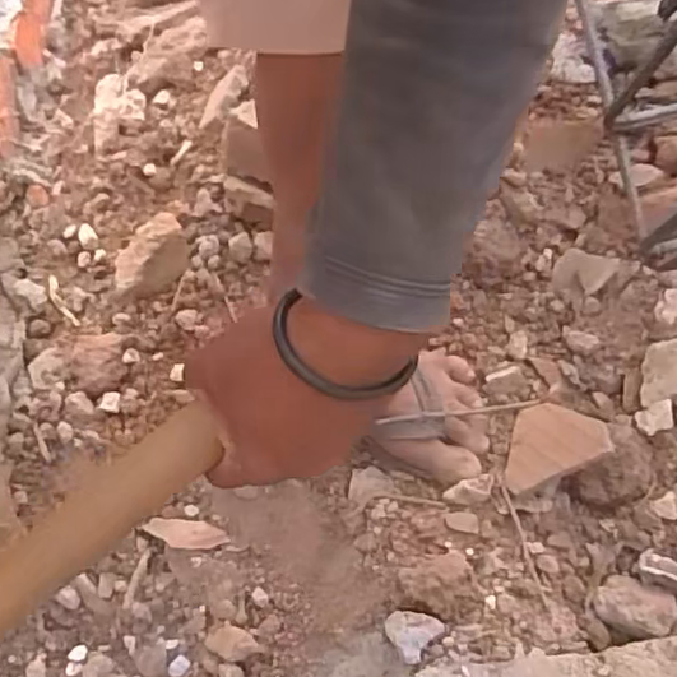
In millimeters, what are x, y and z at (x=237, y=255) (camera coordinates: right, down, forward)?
(-98, -78, 766)

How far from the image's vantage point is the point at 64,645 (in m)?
0.64

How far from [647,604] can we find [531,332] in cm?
25.7

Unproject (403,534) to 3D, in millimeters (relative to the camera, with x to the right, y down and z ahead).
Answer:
(55, 166, 636)

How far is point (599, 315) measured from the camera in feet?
2.28

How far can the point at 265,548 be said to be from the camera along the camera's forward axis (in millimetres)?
687

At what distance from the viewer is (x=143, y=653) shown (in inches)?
25.51

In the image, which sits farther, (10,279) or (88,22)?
(88,22)

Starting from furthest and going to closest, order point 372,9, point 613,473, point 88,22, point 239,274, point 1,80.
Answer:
point 88,22 → point 1,80 → point 239,274 → point 613,473 → point 372,9

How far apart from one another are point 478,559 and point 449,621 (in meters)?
0.06

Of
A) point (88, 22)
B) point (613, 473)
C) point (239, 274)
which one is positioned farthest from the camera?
point (88, 22)

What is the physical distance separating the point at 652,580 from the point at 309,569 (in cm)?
28.5

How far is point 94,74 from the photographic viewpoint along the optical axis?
1.03m

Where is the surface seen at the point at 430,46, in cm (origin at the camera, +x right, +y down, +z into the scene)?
(3.2, -10.1, 28.9)

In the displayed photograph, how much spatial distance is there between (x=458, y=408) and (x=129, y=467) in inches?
14.34

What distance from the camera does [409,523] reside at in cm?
64.2

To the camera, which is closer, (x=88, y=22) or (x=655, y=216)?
(x=655, y=216)

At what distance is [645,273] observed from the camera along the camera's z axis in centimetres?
70.0

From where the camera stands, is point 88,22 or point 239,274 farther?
point 88,22

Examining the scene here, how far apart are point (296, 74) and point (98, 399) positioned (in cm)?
35.6

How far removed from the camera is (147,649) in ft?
2.13

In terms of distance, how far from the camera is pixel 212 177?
0.80 meters

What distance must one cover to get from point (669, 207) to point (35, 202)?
63.5cm
